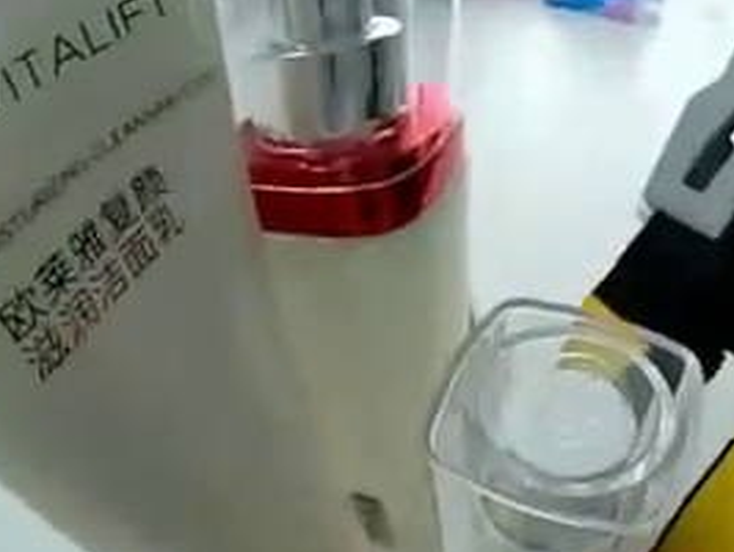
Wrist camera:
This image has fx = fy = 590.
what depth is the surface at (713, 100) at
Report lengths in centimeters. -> Roughly 10.1 centimeters.
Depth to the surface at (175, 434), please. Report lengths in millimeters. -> Somewhere near 65 millimeters.
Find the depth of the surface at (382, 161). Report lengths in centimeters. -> I'd estimate 8.7 centimeters.
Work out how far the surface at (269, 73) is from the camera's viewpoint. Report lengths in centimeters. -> Looks like 8.1 centimeters.
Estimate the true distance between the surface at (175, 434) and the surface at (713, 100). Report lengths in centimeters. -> Somewhere around 11.2 centimeters.
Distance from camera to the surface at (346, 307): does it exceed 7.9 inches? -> Nope
